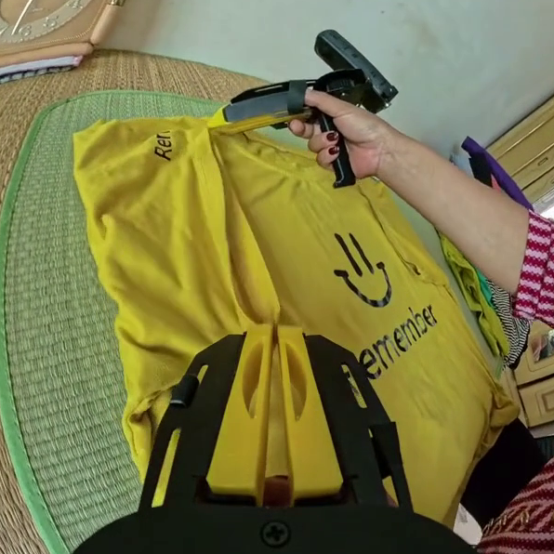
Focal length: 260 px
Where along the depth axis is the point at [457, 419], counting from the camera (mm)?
I'd say 276 mm.
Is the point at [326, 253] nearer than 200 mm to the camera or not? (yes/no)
No.
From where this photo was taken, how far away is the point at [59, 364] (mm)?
Estimated at 114 mm.
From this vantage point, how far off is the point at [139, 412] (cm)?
I'd estimate 11.7 cm.
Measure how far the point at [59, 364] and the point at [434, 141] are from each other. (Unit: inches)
My estimate is 59.8 in.
